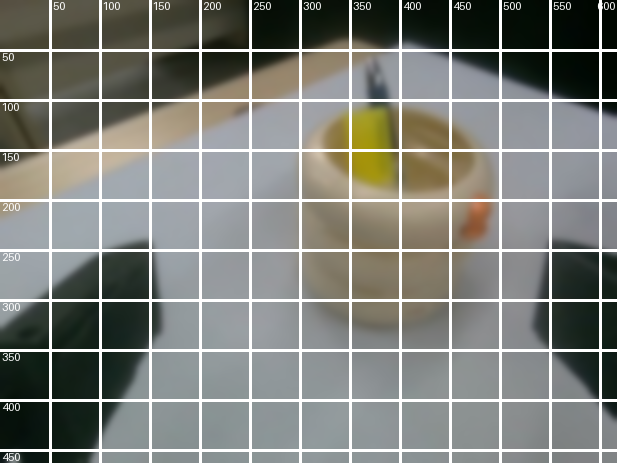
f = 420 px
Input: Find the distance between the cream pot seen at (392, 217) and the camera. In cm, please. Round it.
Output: 19 centimeters
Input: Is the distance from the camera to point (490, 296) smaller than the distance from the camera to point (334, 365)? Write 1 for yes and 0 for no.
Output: 0
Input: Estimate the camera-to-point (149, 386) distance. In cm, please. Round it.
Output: 22 centimeters
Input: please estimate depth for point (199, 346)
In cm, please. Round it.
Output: 24 centimeters
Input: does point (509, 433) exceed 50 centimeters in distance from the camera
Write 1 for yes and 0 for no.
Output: 0
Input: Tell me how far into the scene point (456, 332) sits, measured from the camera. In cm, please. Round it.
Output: 25 centimeters
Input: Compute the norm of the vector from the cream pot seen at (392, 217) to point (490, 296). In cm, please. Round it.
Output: 13 centimeters
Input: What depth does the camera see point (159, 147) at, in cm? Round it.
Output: 42 centimeters
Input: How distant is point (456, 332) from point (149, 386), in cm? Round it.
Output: 18 centimeters
